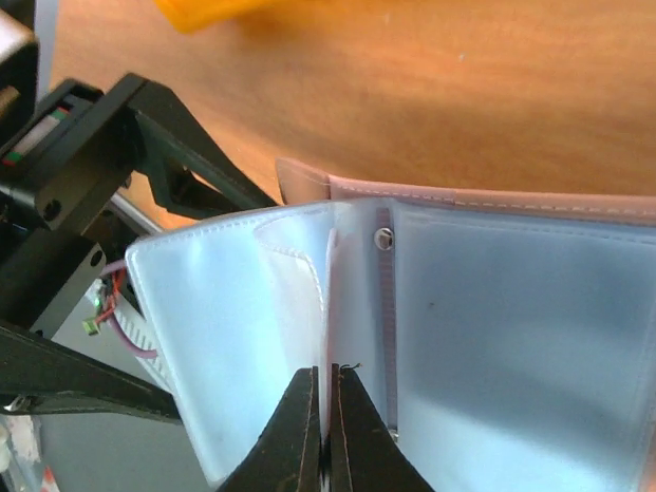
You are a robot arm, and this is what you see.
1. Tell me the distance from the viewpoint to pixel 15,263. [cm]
Along the camera's viewing axis, pixel 15,263 is 15.1 centimeters out.
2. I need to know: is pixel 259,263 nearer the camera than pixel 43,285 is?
yes
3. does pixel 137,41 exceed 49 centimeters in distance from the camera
no
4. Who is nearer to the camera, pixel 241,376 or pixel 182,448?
Of pixel 241,376 and pixel 182,448, the camera is closer to pixel 241,376.
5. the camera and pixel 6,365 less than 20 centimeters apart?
yes
